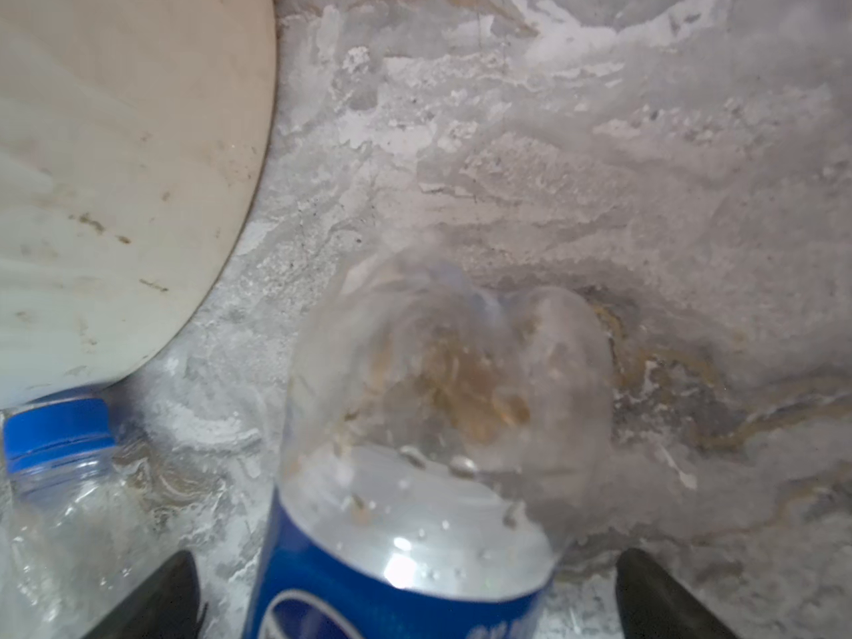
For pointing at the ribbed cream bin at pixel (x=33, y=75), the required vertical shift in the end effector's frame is up.
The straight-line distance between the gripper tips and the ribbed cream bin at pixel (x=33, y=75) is 11.9 cm.
